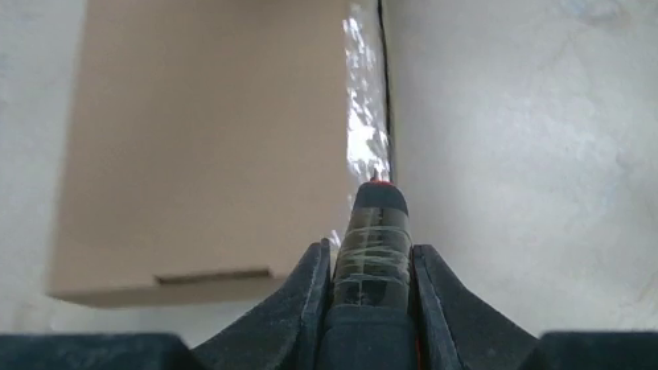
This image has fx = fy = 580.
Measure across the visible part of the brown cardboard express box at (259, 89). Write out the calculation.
Actual size ≈ 18.2 cm
Opposite edges: (73, 99), (382, 83)
Size in pixels = sqrt((382 - 73)^2 + (99 - 83)^2) = 309 px
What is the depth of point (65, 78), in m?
0.427
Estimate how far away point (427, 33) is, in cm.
40.4
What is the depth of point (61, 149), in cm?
41.1
